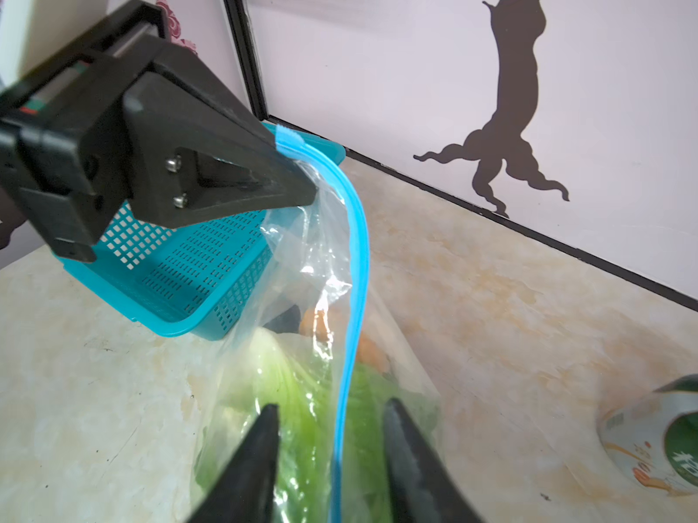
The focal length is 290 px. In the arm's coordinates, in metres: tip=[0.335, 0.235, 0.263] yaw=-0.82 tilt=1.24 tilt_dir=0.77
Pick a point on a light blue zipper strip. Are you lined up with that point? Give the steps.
Light blue zipper strip: at (291, 144)
Going straight down, the gripper lands at: (327, 419)
Gap right in the image ≈ -0.012 m
Gap up in the image ≈ 0.094 m
Image right, in the arm's axes = (cos(yaw), sin(yaw)) = (cos(-0.82), sin(-0.82)) = (0.682, -0.731)
Image up, in the arm's axes = (-sin(yaw), cos(yaw)) = (0.731, 0.682)
Move = gap right · image right + gap up · image up = -0.012 · (0.682, -0.731) + 0.094 · (0.731, 0.682) = (0.061, 0.073) m
Target = tip + move = (0.335, 0.235) + (0.061, 0.073) = (0.396, 0.308) m
Distance to move = √(0.061² + 0.073²) = 0.095 m
Lined up (within 0.02 m)? 0.095 ≥ 0.02, so no
